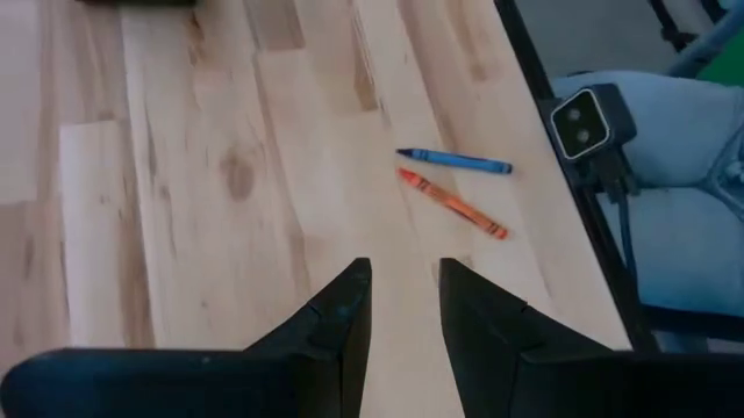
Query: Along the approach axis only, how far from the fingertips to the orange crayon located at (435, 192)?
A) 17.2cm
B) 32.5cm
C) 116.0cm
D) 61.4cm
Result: A
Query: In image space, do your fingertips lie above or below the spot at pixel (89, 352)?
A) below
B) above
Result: B
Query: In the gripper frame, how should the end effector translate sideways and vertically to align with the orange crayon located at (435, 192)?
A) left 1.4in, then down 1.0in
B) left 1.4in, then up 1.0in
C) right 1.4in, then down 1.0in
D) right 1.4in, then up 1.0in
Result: C
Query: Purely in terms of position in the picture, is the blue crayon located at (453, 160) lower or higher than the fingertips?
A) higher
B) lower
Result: A
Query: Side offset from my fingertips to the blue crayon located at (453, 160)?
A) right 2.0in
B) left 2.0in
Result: A
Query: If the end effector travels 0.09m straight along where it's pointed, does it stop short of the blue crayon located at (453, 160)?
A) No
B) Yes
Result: B
